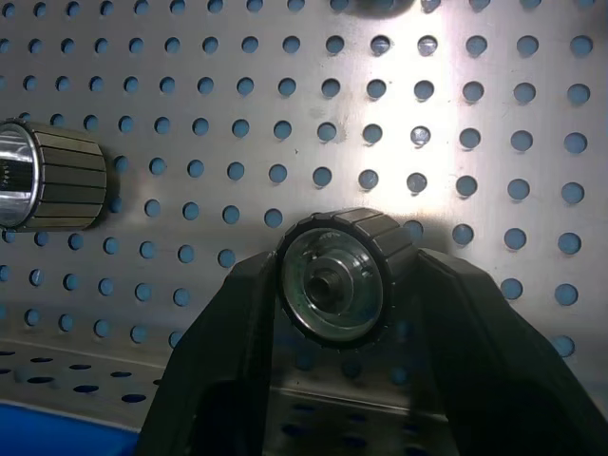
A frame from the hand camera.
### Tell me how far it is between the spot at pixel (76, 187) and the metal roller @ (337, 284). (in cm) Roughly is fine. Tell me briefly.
I'd say 10 cm.

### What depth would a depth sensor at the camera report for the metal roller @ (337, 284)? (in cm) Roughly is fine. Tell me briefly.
I'd say 10 cm.

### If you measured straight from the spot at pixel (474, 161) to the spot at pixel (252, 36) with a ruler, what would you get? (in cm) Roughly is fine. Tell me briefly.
Looks like 9 cm.

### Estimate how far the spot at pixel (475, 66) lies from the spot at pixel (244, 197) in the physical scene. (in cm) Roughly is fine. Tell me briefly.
Approximately 9 cm.

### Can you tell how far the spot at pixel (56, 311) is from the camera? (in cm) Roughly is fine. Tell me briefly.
Depth: 15 cm.

